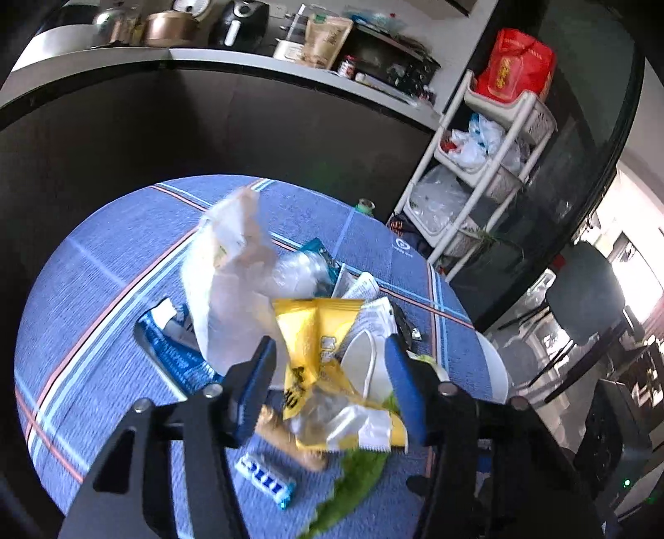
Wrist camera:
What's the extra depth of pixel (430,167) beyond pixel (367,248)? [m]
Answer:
Roughly 0.602 m
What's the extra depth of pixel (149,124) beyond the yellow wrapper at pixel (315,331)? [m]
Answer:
Roughly 0.520 m
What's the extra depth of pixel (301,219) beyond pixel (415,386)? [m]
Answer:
Roughly 0.286 m
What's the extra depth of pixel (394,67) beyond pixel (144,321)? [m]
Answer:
Roughly 0.851 m
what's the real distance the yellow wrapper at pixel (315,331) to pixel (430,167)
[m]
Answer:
Roughly 1.073 m
